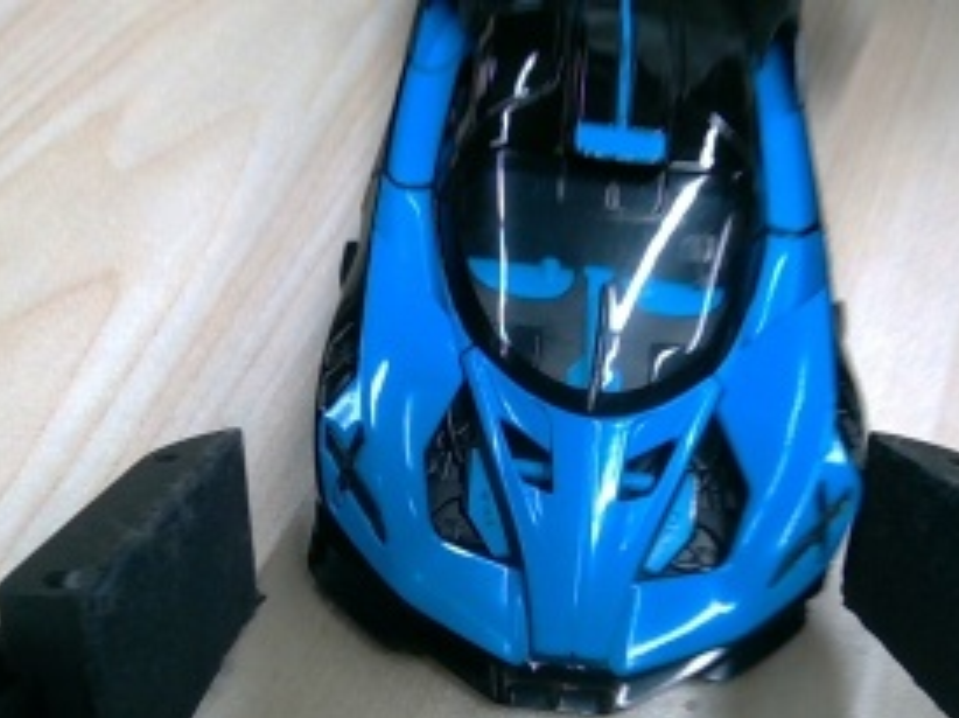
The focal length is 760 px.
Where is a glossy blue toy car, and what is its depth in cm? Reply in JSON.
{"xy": [589, 443], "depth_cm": 9.1}
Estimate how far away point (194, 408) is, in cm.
11.5
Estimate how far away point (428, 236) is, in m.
0.10
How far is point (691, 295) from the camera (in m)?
0.10
